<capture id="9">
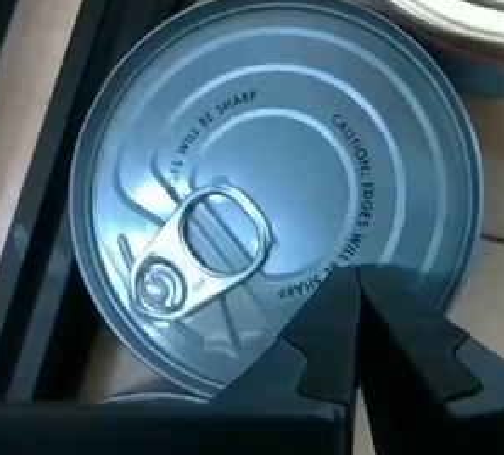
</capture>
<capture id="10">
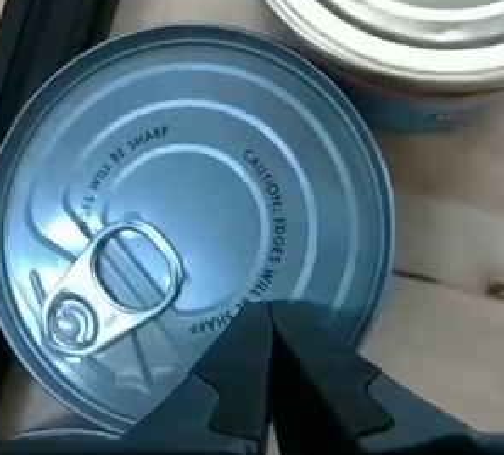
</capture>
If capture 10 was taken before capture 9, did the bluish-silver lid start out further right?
No
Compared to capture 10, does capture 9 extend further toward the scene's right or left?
Left
